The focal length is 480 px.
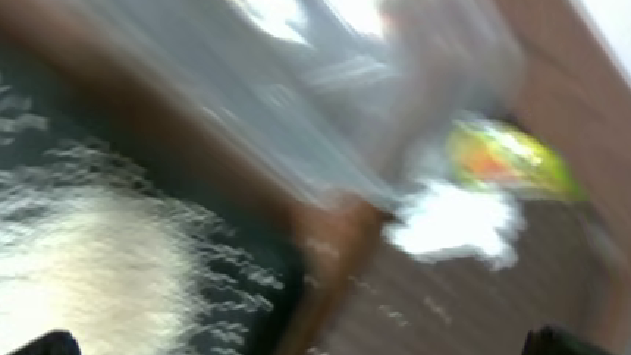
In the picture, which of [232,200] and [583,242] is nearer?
[232,200]

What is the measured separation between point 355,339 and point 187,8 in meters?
0.258

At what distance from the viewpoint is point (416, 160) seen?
38.1 cm

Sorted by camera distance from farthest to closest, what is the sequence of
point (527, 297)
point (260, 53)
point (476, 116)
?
point (527, 297) > point (476, 116) > point (260, 53)

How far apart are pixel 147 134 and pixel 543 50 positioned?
398 millimetres

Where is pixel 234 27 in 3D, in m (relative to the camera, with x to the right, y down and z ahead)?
(-0.053, -0.097, 0.307)

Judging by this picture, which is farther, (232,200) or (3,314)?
(232,200)

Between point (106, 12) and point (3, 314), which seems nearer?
point (3, 314)

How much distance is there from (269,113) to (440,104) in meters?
0.162

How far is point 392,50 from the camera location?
378 mm

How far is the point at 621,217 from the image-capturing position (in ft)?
1.820

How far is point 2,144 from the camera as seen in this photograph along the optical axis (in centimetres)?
23.7

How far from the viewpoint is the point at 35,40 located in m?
0.248

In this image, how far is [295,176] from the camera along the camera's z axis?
0.329m

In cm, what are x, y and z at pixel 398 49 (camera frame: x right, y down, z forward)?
(6.5, -10.2, 38.1)

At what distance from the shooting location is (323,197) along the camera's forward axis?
1.121ft

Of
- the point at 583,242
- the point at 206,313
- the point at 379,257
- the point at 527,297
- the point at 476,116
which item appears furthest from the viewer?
the point at 583,242

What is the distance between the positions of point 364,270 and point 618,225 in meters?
0.364

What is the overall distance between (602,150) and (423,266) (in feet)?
0.948

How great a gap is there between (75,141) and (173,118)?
0.187 ft

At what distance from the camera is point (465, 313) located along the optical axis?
416 millimetres

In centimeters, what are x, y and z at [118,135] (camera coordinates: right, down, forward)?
(-11.2, -2.4, 26.7)

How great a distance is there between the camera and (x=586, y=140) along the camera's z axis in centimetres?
51.9
